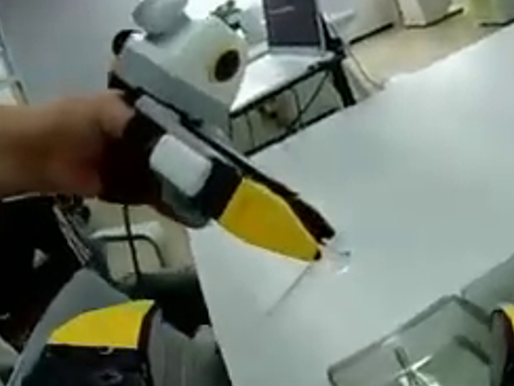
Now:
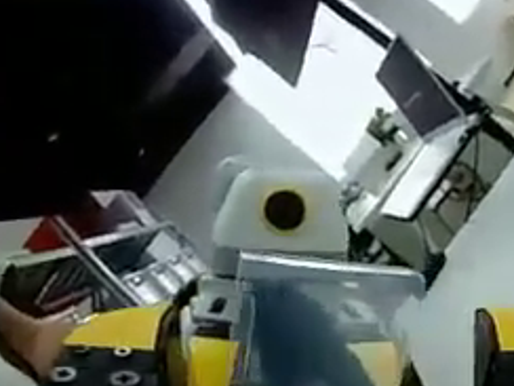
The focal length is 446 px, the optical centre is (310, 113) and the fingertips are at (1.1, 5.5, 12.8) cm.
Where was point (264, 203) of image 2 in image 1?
[220, 55]
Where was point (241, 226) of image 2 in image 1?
[192, 64]
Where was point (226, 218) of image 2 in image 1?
[181, 51]
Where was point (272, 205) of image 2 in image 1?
[223, 59]
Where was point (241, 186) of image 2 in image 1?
[205, 31]
